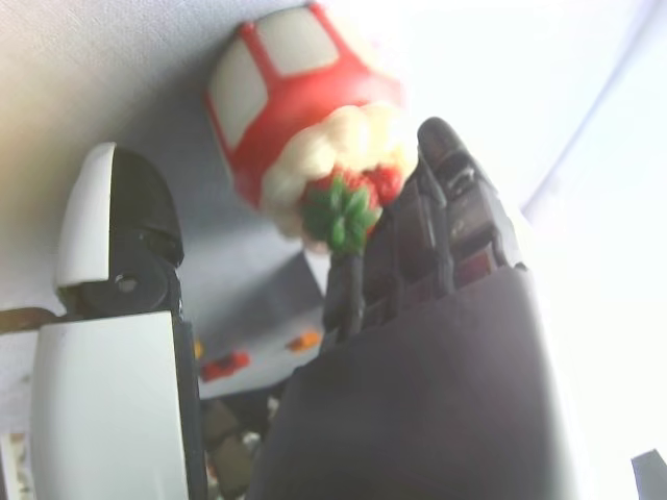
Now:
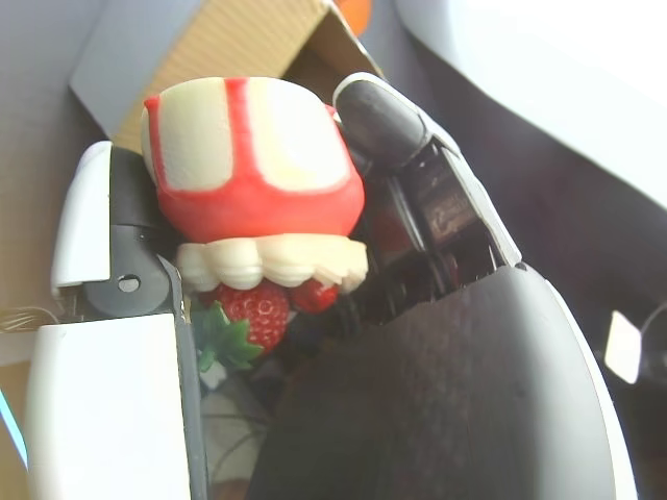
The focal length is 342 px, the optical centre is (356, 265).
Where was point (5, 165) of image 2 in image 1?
[196, 297]
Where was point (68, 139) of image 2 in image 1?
[260, 283]
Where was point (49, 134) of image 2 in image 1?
[251, 280]
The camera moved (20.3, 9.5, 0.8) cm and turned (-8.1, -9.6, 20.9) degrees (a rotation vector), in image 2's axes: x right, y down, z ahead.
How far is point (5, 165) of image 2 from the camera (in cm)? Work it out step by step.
Same point in image 1: (196, 297)
Lens distortion: too large to triangulate
Estimated depth ≈ 25.2 cm
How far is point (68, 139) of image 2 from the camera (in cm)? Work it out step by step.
Same point in image 1: (260, 283)
Lens distortion: small
Corrected for the turn = (260, 283) rotated by (8.1, 9.6, -20.9) degrees = (322, 258)
Shift in x = 322 − 68 = 254 px
Pixels from centre = 322 − 356 = -34 px
Depth = (focal length × move right − pixels from centre × move ahead) ÷ shift = (342 × 20.3 − (-34) × 0.8) ÷ 254 = (6942.6 − (-27.2)) ÷ 254 = 6969.8 ÷ 254 = 27.4 cm
